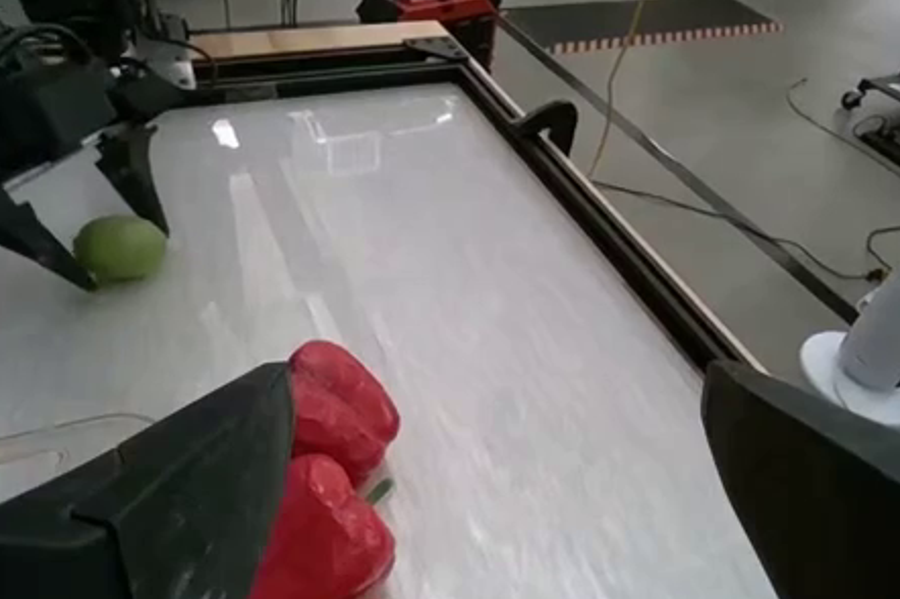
Turn the picture a full 360 degrees. Is the small green fruit at (119, 245) now to the right or left of the red pepper at (328, 559)?
A. right
B. left
B
If the photo were rotated a quarter turn counterclockwise, would the small green fruit at (119, 245) end up nearer the bottom or top?
A. top
B. bottom
B
Scanning this photo from bottom to top, which do you reach first, the red pepper at (328, 559) or the small green fruit at (119, 245)?
A. the small green fruit
B. the red pepper
B
